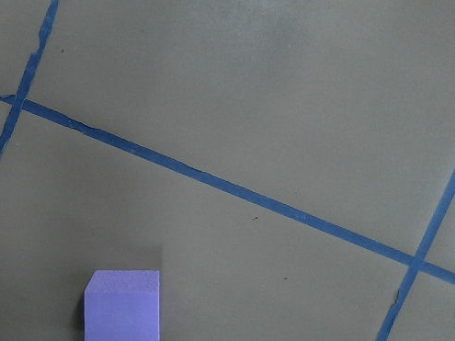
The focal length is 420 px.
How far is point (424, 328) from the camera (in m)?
0.41
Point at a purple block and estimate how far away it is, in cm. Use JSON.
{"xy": [121, 299], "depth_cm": 33.9}
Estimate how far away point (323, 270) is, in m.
0.40
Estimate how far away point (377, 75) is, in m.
0.39
